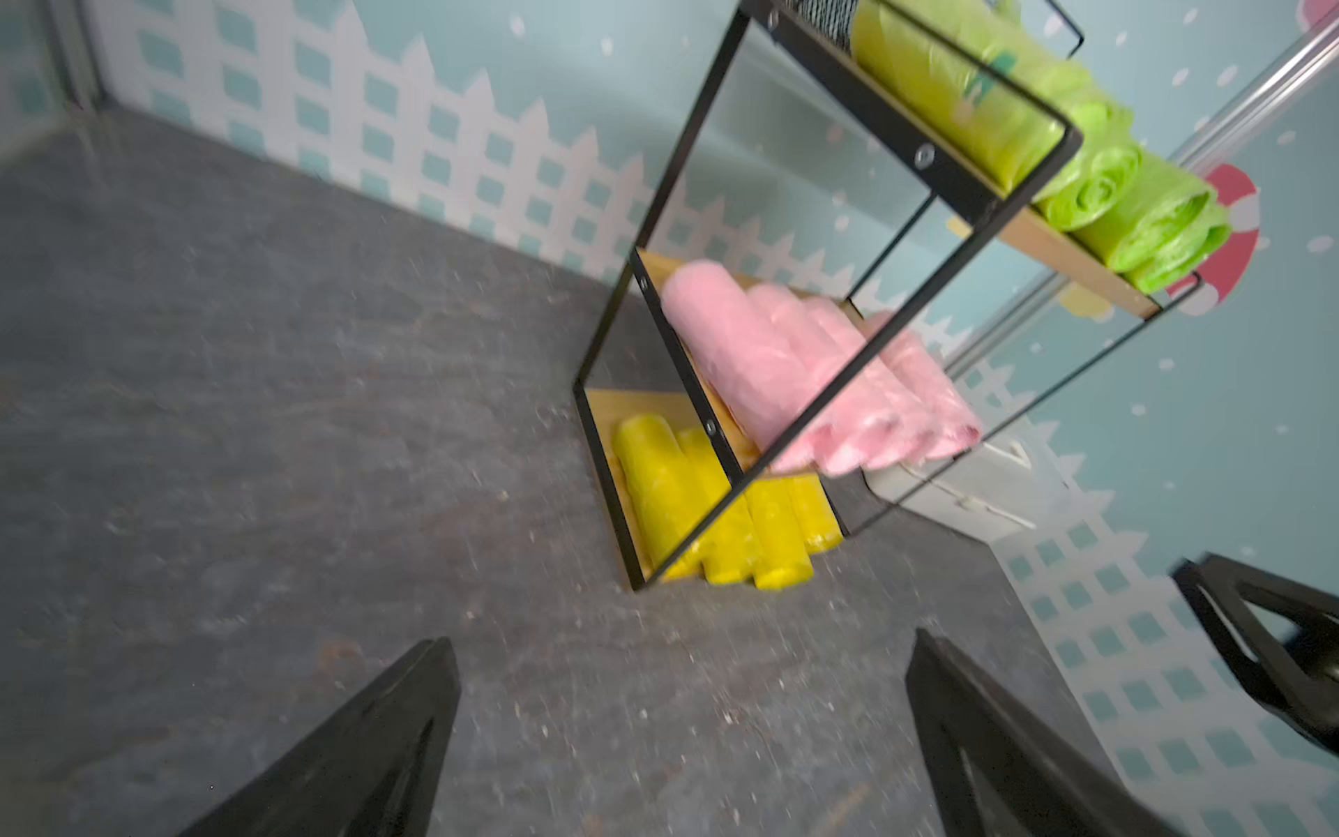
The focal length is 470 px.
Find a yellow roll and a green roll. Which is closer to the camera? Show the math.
Yellow roll: pixel (671, 507), depth ≈ 38.1 cm
Green roll: pixel (1169, 196), depth ≈ 23.5 cm
Compare the depths: 23.5 < 38.1
Answer: green roll
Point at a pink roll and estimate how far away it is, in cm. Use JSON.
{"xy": [904, 353], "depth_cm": 40.4}
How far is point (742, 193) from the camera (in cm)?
62.0
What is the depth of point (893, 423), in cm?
28.1
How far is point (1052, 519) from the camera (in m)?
0.700
